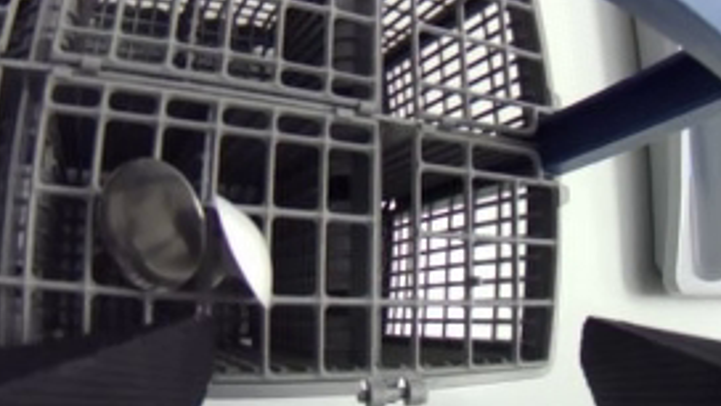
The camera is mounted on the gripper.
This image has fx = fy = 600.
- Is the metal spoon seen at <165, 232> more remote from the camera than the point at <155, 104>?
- No
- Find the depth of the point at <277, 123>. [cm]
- Depth: 15.2 cm.
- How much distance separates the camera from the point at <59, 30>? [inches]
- Estimated at 5.0 in.
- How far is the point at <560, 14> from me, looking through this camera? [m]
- Around 0.381 m.
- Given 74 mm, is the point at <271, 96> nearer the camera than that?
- No
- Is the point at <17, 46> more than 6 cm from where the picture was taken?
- Yes
